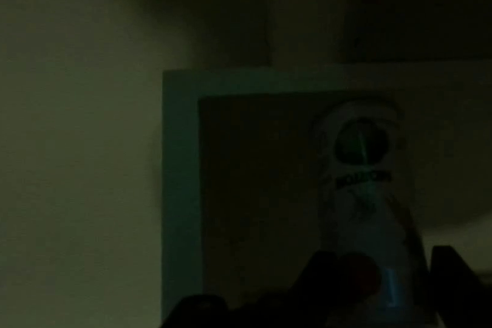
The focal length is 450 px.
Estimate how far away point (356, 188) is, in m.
0.169
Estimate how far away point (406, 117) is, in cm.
20.2
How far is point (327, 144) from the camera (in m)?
0.180
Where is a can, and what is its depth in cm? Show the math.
Location: (369, 228)
Edges: (319, 225), (410, 211)
Span in the image = √((410 − 319)² + (225 − 211)²) = 92 px
Real span ≈ 3.5 cm
Distance = focal length × real span ÷ span in the image = 450 × 3.5 ÷ 92 = 17.1 cm
